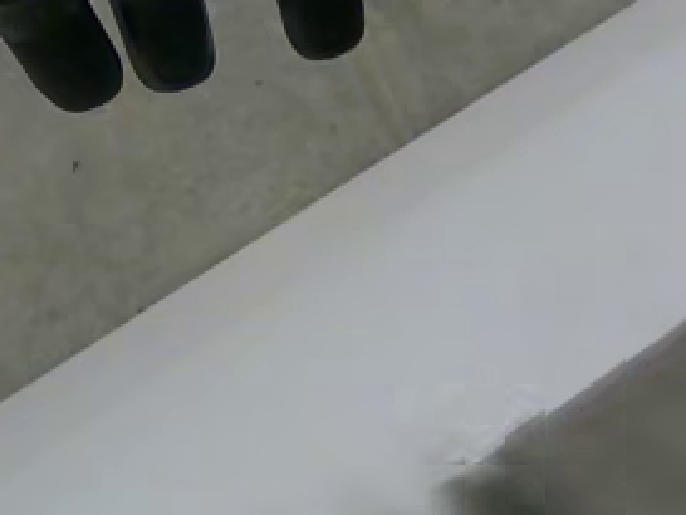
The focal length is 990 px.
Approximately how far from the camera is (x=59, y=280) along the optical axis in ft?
2.154

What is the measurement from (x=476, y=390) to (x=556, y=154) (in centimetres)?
22.3

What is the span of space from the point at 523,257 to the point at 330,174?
312 mm

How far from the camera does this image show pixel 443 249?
18.59 inches

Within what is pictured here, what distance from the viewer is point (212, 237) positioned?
2.249ft

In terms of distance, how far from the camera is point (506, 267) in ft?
1.352

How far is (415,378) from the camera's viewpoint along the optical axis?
363 millimetres

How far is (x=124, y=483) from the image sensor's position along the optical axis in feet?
1.377

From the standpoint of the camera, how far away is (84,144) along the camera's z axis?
65.3 centimetres

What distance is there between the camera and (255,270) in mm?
621

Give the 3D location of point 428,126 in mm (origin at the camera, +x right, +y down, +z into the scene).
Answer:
(63, -94, 727)

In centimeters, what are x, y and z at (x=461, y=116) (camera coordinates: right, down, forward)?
(8.6, -10.0, 71.4)

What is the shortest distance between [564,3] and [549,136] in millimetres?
246

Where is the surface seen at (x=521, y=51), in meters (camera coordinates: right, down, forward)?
(0.135, -0.154, 0.746)

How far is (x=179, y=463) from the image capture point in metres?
0.408

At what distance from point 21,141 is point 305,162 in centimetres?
18.1

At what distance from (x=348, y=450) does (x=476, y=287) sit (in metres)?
0.103
